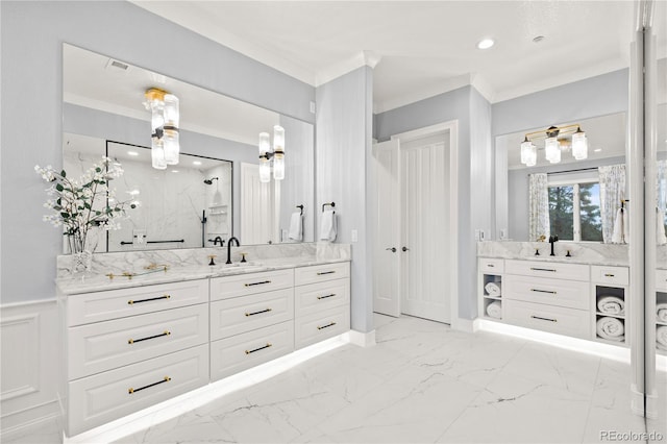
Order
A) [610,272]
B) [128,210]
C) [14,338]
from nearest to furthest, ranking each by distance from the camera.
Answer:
[14,338] → [128,210] → [610,272]

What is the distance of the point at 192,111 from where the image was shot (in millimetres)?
2561

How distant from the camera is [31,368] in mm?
1812

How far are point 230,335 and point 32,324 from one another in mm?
1132

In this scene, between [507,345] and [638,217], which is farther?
[507,345]

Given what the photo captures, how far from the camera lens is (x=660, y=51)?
1.36 m

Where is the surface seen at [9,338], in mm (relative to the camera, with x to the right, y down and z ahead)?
(-1844, 662, 1754)

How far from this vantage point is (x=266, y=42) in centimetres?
290

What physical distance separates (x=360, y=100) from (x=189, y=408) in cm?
295

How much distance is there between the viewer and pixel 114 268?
2139mm

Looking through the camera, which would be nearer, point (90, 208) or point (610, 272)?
point (90, 208)

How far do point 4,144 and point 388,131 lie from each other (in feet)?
12.2

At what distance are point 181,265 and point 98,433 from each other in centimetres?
113

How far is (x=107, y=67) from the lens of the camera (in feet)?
6.97

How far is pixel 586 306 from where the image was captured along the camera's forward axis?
2943 mm

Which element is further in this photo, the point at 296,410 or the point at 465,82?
the point at 465,82

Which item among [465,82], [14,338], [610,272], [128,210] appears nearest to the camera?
[14,338]

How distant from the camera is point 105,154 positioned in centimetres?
216

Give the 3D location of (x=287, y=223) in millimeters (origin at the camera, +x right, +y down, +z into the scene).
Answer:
(-493, 17, 3273)

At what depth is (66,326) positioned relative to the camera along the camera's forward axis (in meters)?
1.57

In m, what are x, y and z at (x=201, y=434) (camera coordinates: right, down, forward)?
(-0.75, 1.21, 1.75)

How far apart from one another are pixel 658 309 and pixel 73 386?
303 centimetres

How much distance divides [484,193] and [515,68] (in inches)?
55.1
